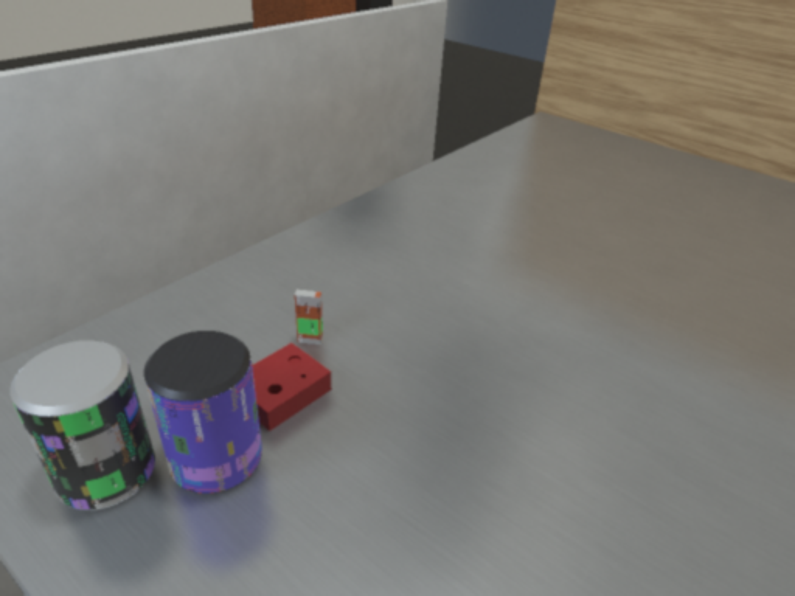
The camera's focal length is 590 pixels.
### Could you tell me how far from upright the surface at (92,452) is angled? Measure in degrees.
0

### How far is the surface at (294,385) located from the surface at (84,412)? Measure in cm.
18.0

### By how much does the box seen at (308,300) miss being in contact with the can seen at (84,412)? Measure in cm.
17.5

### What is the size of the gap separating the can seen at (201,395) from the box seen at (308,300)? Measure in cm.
12.0

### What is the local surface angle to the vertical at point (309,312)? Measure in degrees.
0

